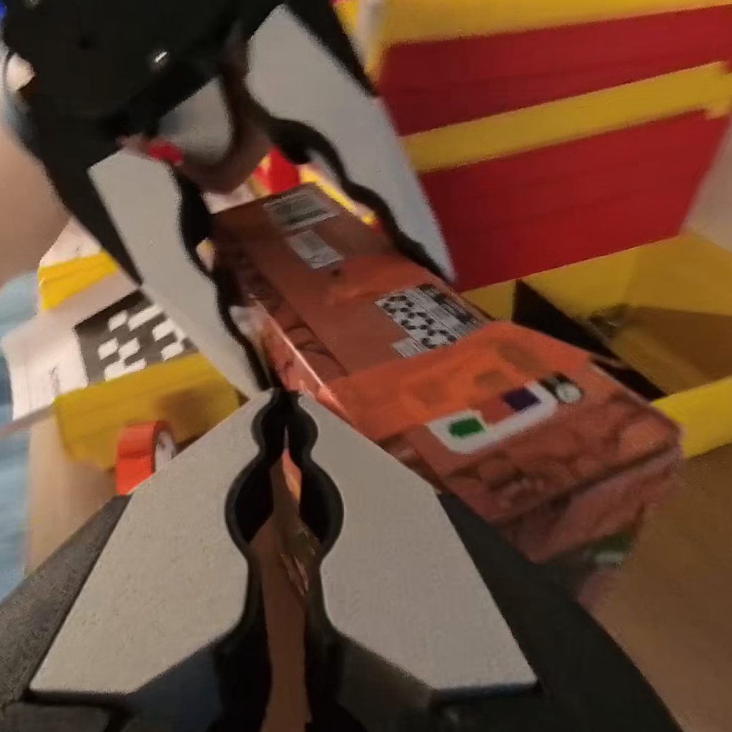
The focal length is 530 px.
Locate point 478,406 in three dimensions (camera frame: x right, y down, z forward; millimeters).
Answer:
(25, 11, 128)

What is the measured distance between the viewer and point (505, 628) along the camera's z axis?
7.1cm

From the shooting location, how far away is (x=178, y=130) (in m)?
0.202

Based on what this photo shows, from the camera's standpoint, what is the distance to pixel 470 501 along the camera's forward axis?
0.355ft

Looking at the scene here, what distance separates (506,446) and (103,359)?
47.0 centimetres

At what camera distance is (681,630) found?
0.351 metres

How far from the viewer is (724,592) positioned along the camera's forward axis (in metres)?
0.372

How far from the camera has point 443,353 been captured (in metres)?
0.145

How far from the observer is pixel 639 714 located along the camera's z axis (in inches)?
2.41

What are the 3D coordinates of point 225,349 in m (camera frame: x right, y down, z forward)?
(-0.050, -0.005, 0.184)

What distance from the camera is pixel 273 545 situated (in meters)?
0.397

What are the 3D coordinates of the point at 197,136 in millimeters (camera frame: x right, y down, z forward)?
(-65, -84, 205)

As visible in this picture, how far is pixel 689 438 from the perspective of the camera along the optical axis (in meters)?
0.433
